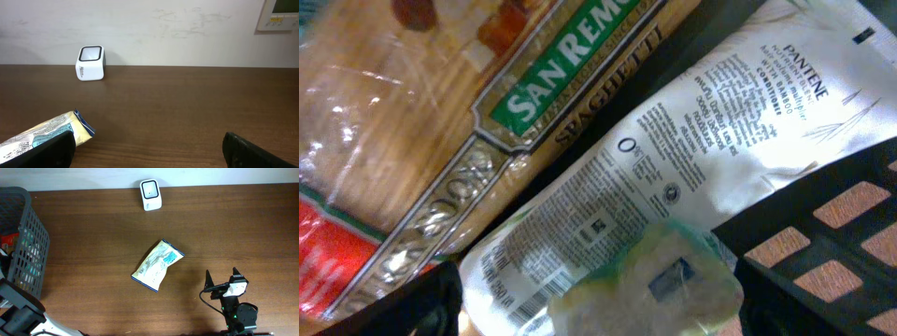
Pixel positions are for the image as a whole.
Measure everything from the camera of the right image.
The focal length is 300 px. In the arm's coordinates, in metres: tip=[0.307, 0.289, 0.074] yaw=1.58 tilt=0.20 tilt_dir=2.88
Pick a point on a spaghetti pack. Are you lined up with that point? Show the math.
Spaghetti pack: at (486, 121)
Where the gripper would land: (594, 263)
Error right in the image ~ -0.035 m
Error up in the image ~ 0.046 m
Image right, in the arm's axes = (cos(yaw), sin(yaw)) = (cos(1.58), sin(1.58)) = (-0.009, 1.000)
Image up, in the arm's axes = (-sin(yaw), cos(yaw)) = (-1.000, -0.009)
Move = error right * image right + error up * image up = -0.035 * (-0.009, 1.000) + 0.046 * (-1.000, -0.009) = (-0.046, -0.035) m
New position = tip + move = (0.307, 0.289) + (-0.046, -0.035) = (0.261, 0.254) m
Length of the move = sqrt((-0.046)**2 + (-0.035)**2) = 0.058 m
Lined up (within 0.02 m)? 0.058 >= 0.02, so no
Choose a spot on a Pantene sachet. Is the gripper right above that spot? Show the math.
Pantene sachet: at (720, 131)
Where the gripper would land: (594, 263)
Error right in the image ~ 0.041 m
Error up in the image ~ 0.044 m
Image right, in the arm's axes = (cos(yaw), sin(yaw)) = (cos(1.58), sin(1.58)) = (-0.009, 1.000)
Image up, in the arm's axes = (-sin(yaw), cos(yaw)) = (-1.000, -0.009)
Move = error right * image right + error up * image up = 0.041 * (-0.009, 1.000) + 0.044 * (-1.000, -0.009) = (-0.044, 0.041) m
New position = tip + move = (0.307, 0.289) + (-0.044, 0.041) = (0.263, 0.330) m
Length of the move = sqrt((-0.044)**2 + 0.041**2) = 0.060 m
Lined up (within 0.02 m)? 0.060 >= 0.02, so no
